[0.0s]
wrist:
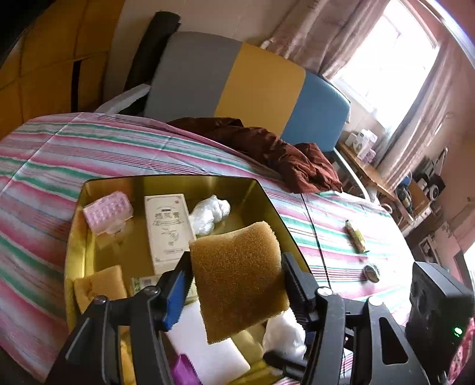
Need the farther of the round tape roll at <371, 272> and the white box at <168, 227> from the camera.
the round tape roll
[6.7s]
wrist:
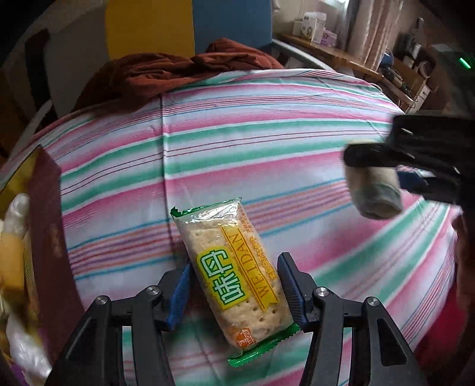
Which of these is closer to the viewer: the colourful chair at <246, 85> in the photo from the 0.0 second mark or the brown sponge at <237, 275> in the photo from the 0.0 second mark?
the brown sponge
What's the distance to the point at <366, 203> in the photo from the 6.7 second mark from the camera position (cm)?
11.8 centimeters
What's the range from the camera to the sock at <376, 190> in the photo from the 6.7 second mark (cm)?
10.9 centimeters
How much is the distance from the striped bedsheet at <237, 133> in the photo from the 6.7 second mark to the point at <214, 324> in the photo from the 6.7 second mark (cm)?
19.1 centimeters
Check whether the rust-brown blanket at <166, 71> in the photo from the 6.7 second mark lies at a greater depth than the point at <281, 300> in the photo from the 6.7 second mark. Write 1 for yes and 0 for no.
1
